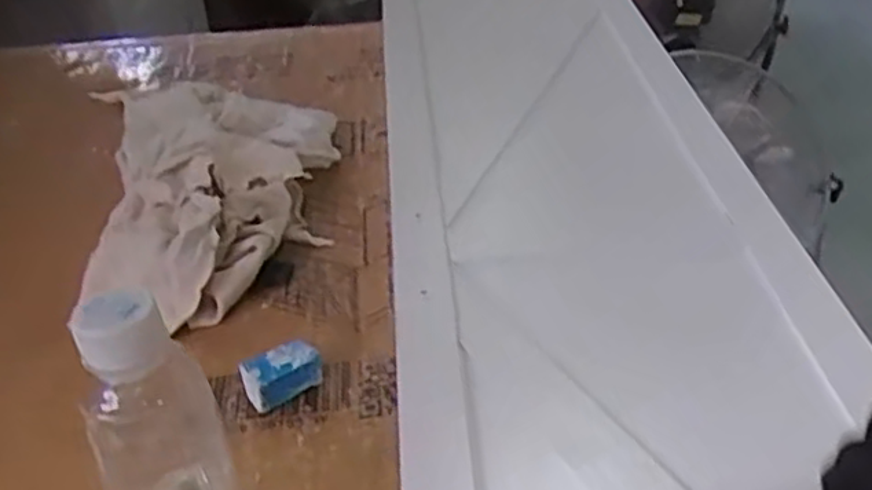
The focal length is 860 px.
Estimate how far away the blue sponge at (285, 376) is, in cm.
54.5
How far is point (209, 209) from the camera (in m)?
0.657
